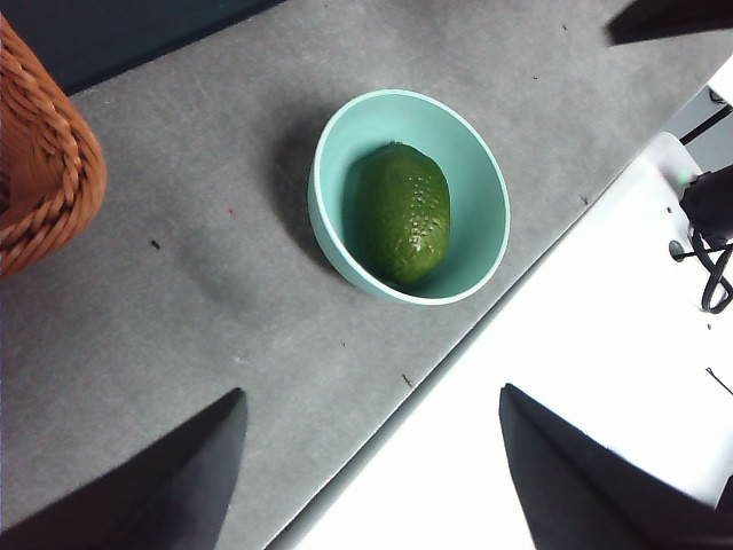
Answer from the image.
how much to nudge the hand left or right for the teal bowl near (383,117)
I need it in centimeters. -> 0.4 right
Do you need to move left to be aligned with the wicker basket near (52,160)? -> yes
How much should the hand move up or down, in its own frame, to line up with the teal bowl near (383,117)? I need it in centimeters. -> 5.1 up
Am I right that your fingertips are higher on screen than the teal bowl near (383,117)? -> no
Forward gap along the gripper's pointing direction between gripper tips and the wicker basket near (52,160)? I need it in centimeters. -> 10.2
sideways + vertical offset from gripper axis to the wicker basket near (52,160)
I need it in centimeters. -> 12.7 left / 4.1 up
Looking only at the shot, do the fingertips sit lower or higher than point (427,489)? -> higher
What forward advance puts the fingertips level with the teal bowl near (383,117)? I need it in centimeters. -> 21.3
